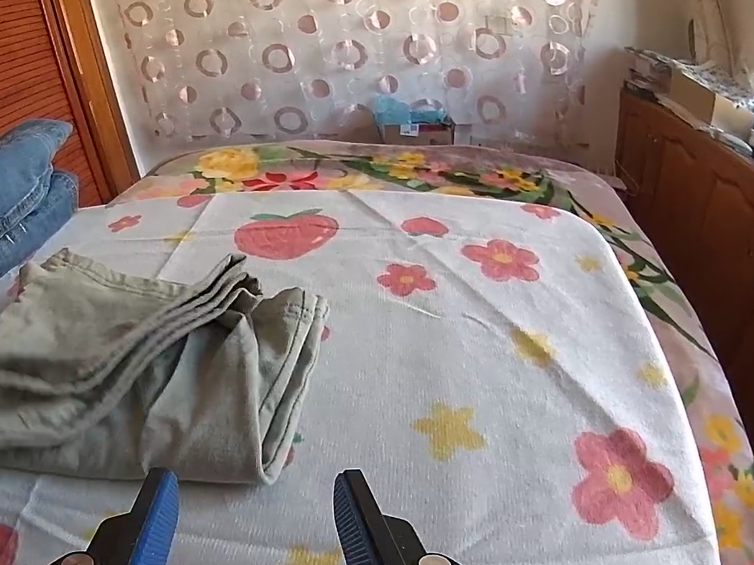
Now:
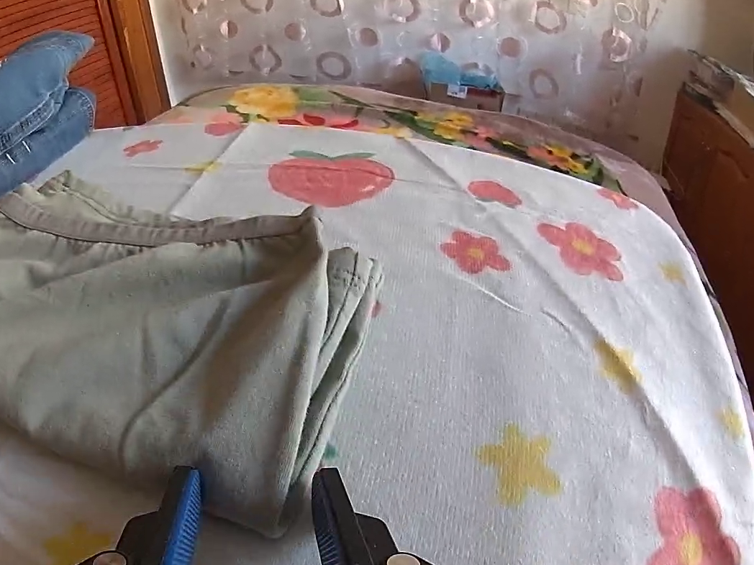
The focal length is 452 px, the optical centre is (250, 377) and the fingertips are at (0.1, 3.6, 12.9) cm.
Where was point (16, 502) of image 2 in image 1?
[60, 507]
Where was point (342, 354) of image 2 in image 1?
[300, 368]
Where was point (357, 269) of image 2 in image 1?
[305, 303]
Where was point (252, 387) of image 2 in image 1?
[230, 400]
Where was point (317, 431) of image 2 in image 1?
[286, 424]
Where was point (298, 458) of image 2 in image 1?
[272, 444]
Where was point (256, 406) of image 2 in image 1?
[234, 414]
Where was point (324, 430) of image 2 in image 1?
[291, 423]
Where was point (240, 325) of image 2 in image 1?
[218, 357]
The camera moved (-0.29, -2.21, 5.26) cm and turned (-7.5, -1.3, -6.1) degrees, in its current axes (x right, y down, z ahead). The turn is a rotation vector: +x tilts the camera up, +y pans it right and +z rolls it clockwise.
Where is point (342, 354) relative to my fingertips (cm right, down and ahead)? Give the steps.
In image 1: (300, 368)
Lens distortion: small
Without the rotation = (300, 368) rotated by (7.5, 1.3, 6.1) degrees = (315, 314)
Disparity in y = 314 - 354 = -40 px
Pixels from centre = 314 - 377 = -63 px
Depth = (focal length * move down - pixels from centre * move ahead) / disparity = (452 * (-2.21) - (-63) * 5.26) / (-40) = (-998.92 - (-331.38)) / (-40) = -667.54 / (-40) = 16.7 cm
Right of the camera = (x - centre x) * depth / focal length = (342 - 250) * 16.7 / 452 = 3.4 cm
Down from the camera = (y - centre y) * depth / focal length = (354 - 377) * 16.7 / 452 = -0.8 cm
Offset = (right, down, depth) - fingertips = (3.4, -0.8, 16.7) - (0.1, 3.6, 12.9) = (3.3, -4.4, 3.8) cm
Between the fingers? no
